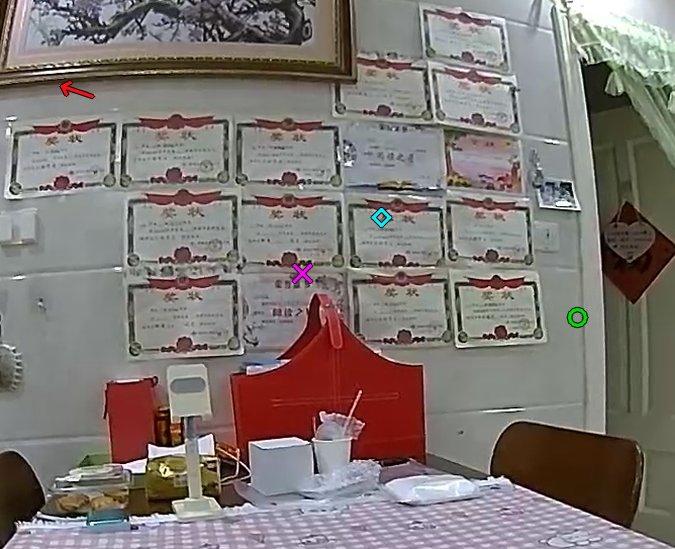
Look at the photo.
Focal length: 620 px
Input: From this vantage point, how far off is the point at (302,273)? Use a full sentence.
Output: The point at (302,273) lies at roughly 5.0 ft from the camera.
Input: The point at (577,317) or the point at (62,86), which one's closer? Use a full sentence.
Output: Of the point at (577,317) and the point at (62,86), the one nearer the lens is the point at (62,86).
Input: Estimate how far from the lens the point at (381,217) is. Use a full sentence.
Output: The camera is separated from the point at (381,217) by 5.3 ft.
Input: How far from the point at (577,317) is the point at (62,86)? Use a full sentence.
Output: The distance of the point at (62,86) from the point at (577,317) is about 5.1 ft.
